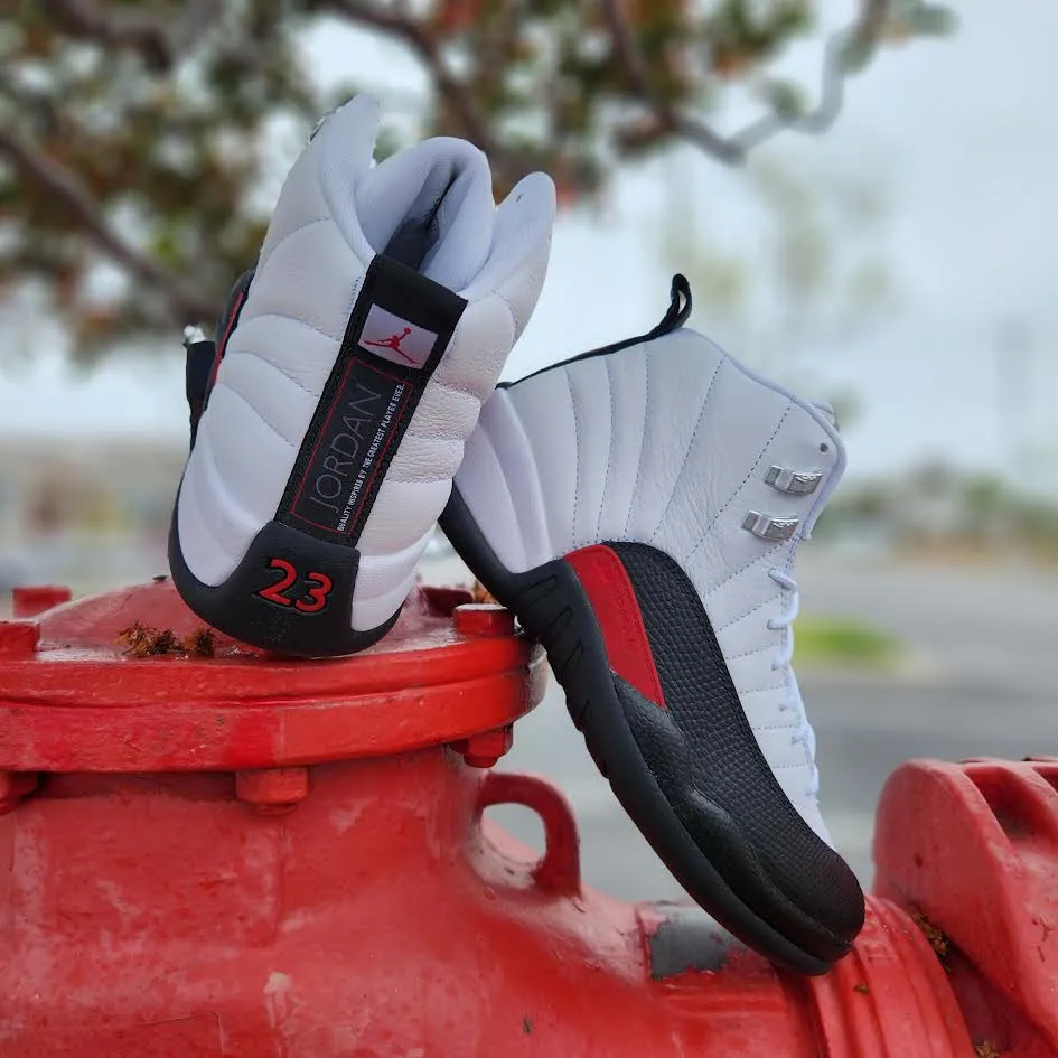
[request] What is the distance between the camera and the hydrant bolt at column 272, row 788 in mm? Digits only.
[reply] 628
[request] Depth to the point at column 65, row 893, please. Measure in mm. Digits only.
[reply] 643
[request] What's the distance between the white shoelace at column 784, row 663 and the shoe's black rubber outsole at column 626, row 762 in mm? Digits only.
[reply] 103
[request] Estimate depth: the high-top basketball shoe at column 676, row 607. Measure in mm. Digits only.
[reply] 714
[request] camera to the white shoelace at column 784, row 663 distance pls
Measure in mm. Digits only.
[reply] 736
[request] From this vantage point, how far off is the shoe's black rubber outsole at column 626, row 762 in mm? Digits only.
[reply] 681
